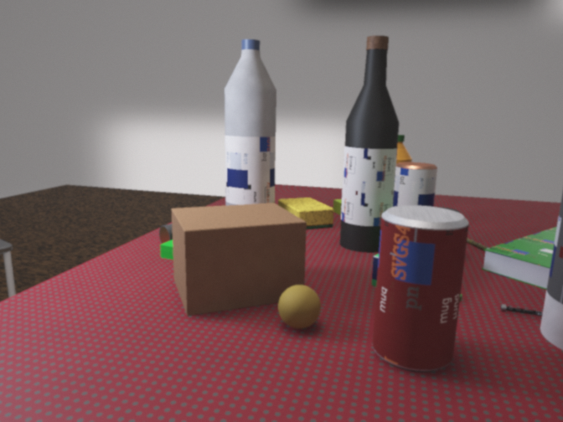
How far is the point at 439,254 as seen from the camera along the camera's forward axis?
316mm

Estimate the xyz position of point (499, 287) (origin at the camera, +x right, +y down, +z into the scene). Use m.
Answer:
(0.259, 0.091, 0.513)

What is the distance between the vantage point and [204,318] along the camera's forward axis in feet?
1.396

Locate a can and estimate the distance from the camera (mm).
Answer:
(419, 286), 323 mm

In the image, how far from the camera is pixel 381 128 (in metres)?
0.595

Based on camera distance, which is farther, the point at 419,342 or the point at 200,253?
the point at 200,253

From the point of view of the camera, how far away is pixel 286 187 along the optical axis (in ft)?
3.841

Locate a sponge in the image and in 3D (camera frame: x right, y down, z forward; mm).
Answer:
(309, 212), at (48, 2, 745)

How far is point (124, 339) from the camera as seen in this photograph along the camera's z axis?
0.385 metres

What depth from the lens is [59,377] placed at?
13.01 inches

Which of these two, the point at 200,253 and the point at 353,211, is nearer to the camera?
the point at 200,253

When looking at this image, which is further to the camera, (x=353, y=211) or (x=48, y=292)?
(x=353, y=211)

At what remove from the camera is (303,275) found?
0.465 metres

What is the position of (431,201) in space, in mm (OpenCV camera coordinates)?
(267, -17, 775)

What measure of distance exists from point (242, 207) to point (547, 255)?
38.9 centimetres

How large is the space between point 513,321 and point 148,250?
465mm

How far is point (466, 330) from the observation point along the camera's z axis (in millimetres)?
409

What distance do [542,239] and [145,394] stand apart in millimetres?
571

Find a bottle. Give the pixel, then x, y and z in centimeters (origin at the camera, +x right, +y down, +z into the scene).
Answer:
(369, 155), at (12.2, -7.7, 60.3)

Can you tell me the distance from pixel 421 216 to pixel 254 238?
0.563ft
